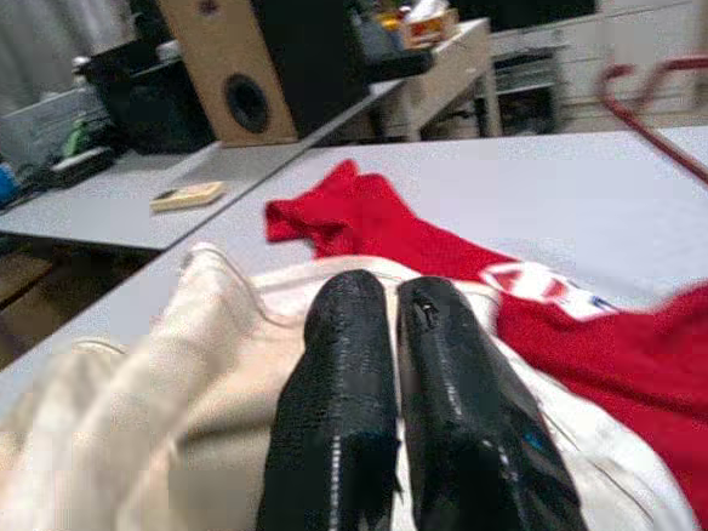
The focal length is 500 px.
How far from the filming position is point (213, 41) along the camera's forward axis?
811 millimetres

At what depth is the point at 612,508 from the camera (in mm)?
162

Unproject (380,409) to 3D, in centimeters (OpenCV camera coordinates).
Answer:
(0.3, 1.8, 6.1)

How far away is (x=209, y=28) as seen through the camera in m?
0.800

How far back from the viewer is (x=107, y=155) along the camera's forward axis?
1.074m

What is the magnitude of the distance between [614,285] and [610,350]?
8.6 cm

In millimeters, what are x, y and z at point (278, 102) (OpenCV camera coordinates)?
(-127, -272, 817)

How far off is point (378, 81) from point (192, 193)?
0.509 m

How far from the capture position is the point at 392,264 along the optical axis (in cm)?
33.0

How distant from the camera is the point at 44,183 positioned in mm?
1062

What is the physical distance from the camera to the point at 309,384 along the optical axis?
0.065m

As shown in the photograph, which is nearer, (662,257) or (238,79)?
(662,257)

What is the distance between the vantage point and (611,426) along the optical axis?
210mm

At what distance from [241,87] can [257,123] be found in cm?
6.4

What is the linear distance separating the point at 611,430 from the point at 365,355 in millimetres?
183

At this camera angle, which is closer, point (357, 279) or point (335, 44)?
point (357, 279)

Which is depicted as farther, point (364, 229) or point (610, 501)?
point (364, 229)

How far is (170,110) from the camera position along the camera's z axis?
93.7 cm

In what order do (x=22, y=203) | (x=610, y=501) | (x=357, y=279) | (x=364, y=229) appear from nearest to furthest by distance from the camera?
(x=357, y=279)
(x=610, y=501)
(x=364, y=229)
(x=22, y=203)

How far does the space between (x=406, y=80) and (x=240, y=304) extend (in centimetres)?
88.9

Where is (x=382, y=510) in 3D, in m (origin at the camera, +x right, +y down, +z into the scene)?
(0.003, 0.030, 0.060)

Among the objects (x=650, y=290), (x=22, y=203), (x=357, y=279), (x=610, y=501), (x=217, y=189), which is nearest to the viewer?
(x=357, y=279)

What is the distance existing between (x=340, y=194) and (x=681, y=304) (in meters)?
0.325
